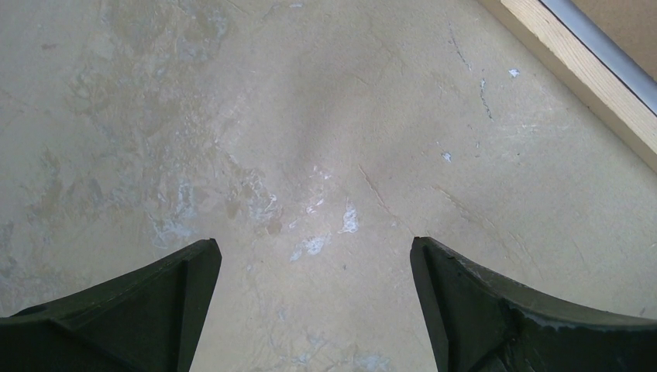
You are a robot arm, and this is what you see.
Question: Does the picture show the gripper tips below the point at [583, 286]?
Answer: No.

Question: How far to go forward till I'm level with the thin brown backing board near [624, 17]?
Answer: The thin brown backing board near [624, 17] is 14.0 cm ahead.

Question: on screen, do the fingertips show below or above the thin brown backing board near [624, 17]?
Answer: In the picture, the fingertips are below the thin brown backing board near [624, 17].

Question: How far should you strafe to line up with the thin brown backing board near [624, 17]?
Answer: Close to 19.3 cm to the right.

